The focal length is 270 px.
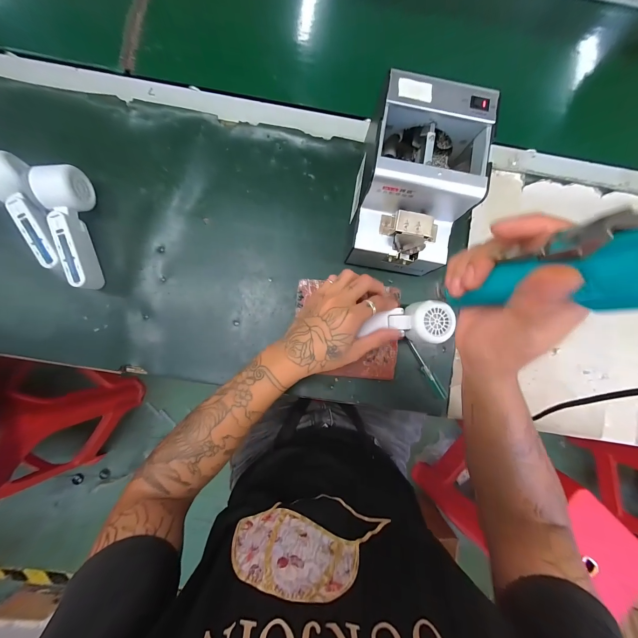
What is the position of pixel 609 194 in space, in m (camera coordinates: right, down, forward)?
(0.480, -0.205, 0.449)

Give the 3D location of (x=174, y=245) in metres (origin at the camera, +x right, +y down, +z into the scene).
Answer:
(-0.220, -0.112, 0.414)

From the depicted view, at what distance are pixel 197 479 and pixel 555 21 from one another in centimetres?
132.1

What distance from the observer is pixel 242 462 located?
1.696 feet

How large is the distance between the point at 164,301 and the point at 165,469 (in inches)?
8.69

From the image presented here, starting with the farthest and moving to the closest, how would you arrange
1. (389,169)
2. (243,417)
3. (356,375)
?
(356,375)
(243,417)
(389,169)

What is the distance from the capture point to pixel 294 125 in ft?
1.403

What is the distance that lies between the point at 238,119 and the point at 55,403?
0.857 meters

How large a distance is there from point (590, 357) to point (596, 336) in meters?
0.034

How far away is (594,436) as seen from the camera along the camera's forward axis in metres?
0.424

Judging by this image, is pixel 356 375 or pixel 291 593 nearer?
pixel 291 593

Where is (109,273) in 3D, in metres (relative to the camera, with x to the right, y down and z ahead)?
(-0.313, -0.068, 0.407)

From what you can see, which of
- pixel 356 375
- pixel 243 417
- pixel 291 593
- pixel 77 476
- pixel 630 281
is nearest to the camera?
pixel 630 281

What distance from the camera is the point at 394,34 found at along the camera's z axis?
0.870 metres

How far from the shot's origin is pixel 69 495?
1.133 metres

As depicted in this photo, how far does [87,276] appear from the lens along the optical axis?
37.9 cm

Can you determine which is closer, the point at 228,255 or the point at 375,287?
the point at 375,287

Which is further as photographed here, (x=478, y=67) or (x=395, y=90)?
(x=478, y=67)

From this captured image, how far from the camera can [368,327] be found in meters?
0.346

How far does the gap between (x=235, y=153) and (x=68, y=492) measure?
1510mm

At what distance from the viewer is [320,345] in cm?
31.0

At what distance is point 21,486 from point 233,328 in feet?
3.215

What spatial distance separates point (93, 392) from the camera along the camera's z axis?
2.839 feet
